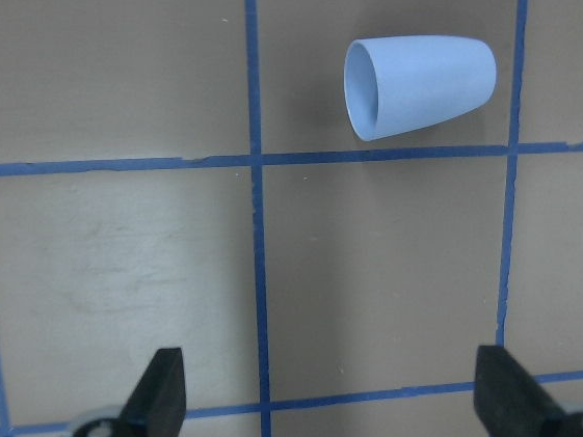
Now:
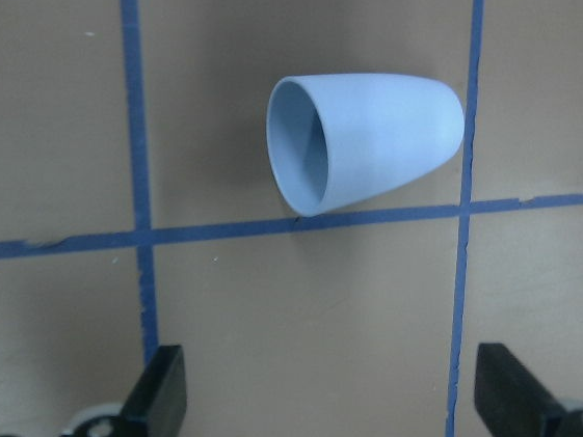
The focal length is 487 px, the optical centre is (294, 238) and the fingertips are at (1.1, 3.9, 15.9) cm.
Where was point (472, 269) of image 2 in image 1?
[520, 201]
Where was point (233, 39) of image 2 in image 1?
[321, 14]
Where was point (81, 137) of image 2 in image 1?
[217, 89]
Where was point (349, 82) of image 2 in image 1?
[400, 42]
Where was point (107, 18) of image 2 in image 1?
[236, 8]
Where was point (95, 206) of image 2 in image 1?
[224, 135]
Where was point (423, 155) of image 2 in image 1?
[455, 99]
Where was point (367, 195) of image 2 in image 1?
[411, 129]
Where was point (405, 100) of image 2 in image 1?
[444, 54]
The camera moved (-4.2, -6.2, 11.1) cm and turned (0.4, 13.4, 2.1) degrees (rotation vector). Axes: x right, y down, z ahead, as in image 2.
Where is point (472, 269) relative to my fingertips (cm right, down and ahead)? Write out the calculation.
Same point in image 1: (520, 201)
Lens distortion: small
Without the rotation = (520, 201) rotated by (-0.4, -13.4, -2.1) degrees = (392, 201)
Parallax in x = 392 − 472 = -80 px
Pixels from centre = 392 − 294 = 98 px
Depth = (focal length × move right − pixels from centre × move ahead) ÷ parallax = (487 × (-4.2) − 98 × 11.1) ÷ (-80) = (-2045.4 − 1087.8) ÷ (-80) = -3133.2 ÷ (-80) = 39.2 cm
Right of the camera = (x − centre x) × depth ÷ focal length = (472 − 294) × 39.2 ÷ 487 = 14.3 cm
Down from the camera = (y − centre y) × depth ÷ focal length = (269 − 238) × 39.2 ÷ 487 = 2.5 cm
From the fingertips = (right, down, depth) − fingertips = (14.3, 2.5, 39.2) − (1.1, 3.9, 15.9) = (13.2, -1.4, 23.3) cm
Between the fingers? no
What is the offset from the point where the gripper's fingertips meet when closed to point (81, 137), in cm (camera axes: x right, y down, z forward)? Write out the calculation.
Same point in image 1: (217, 89)
Lens distortion: small
Without the rotation = (217, 89) rotated by (-0.4, -13.4, -2.1) degrees = (88, 88)
Parallax in y = 88 − 137 = -49 px
Pixels from centre = 88 − 238 = -150 px
Depth = (focal length × move down − pixels from centre × move ahead) ÷ parallax = (487 × (-6.2) − (-150) × 11.1) ÷ (-49) = (-3019.4 − (-1665)) ÷ (-49) = -1354.4 ÷ (-49) = 27.6 cm
Right of the camera = (x − centre x) × depth ÷ focal length = (81 − 294) × 27.6 ÷ 487 = -12.1 cm
Down from the camera = (y − centre y) × depth ÷ focal length = (137 − 238) × 27.6 ÷ 487 = -5.7 cm
From the fingertips = (right, down, depth) − fingertips = (-12.1, -5.7, 27.6) − (1.1, 3.9, 15.9) = (-13.2, -9.6, 11.7) cm
Between the fingers? no
